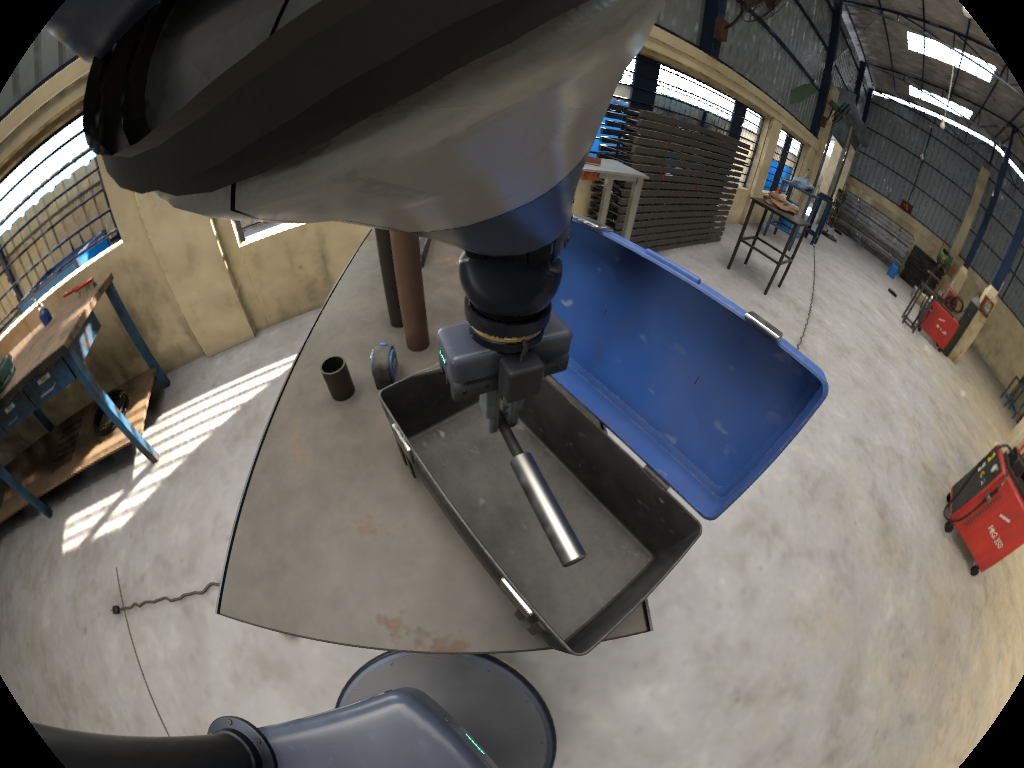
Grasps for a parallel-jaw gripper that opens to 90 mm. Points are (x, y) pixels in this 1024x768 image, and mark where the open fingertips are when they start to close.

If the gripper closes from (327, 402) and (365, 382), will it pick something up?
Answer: No

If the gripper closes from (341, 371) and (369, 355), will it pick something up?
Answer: No

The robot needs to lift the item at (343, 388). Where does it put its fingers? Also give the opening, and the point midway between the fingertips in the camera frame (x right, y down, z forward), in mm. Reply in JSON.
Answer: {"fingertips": [[322, 392], [358, 372]], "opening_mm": 75, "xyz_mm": [-300, -3, 571]}

